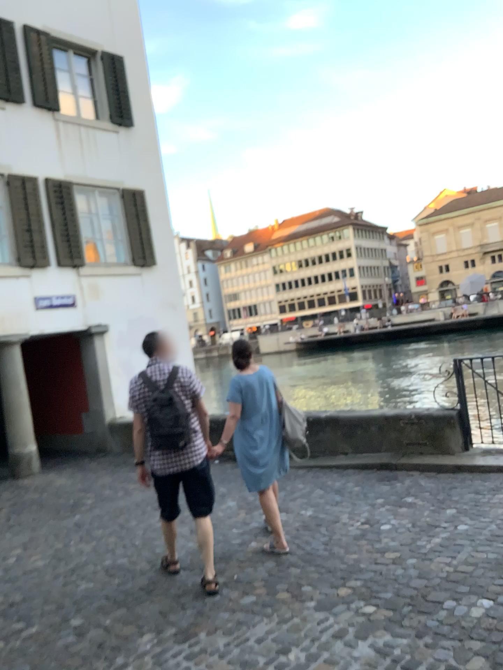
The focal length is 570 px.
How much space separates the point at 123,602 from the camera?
3.60 m

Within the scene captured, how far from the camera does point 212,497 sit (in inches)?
157

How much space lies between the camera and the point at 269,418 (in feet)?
13.9

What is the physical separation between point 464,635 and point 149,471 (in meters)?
2.04

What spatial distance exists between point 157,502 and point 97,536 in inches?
56.8

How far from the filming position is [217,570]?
12.9ft

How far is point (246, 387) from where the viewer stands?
420 cm

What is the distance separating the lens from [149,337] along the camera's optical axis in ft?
12.5

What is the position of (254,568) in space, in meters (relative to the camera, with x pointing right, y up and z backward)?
(0.03, -1.65, -3.89)

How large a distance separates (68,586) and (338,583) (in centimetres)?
189

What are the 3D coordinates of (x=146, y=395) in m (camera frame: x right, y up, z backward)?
(-0.67, -0.44, -3.68)

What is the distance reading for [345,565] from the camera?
373 cm

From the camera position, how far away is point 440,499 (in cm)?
495

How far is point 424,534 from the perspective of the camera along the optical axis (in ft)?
13.5

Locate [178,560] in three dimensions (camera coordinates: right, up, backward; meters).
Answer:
(-0.53, -1.72, -4.20)
